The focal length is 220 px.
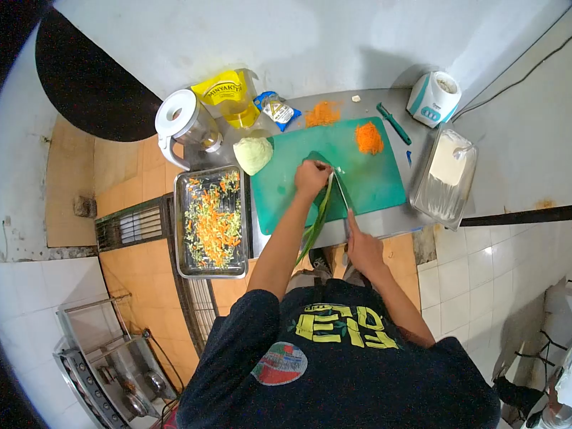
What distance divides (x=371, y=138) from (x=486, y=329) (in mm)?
2135

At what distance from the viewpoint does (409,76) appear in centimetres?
54.1

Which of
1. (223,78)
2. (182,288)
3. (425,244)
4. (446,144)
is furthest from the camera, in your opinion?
(182,288)

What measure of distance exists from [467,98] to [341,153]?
0.66 meters

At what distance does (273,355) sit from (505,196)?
3.530 feet

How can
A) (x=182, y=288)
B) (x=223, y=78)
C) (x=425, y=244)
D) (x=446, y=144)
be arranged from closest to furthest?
(x=223, y=78) < (x=446, y=144) < (x=425, y=244) < (x=182, y=288)

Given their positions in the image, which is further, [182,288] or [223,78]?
[182,288]

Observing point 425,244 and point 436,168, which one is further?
point 425,244

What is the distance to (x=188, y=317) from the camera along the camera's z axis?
147.9 centimetres

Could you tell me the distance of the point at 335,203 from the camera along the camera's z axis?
24.44 inches

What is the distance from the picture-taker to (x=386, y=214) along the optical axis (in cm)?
177.0

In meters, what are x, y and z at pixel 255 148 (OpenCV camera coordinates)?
(-0.087, -0.183, 0.593)

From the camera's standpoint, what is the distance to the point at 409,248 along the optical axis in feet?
4.22

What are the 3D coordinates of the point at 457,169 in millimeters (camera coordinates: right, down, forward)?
(569, -158, 561)

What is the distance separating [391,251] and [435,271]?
38.2 centimetres

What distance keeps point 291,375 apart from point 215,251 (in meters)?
0.52

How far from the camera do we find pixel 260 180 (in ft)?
2.21

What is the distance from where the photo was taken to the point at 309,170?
55.6cm

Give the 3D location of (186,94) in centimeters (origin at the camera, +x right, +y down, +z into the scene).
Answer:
(-26.9, -30.9, 46.9)

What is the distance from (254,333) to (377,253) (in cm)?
35.6

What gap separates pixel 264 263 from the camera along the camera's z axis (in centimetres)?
38.8

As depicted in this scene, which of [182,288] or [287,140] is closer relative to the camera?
[287,140]

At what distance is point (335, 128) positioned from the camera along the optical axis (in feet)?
2.08
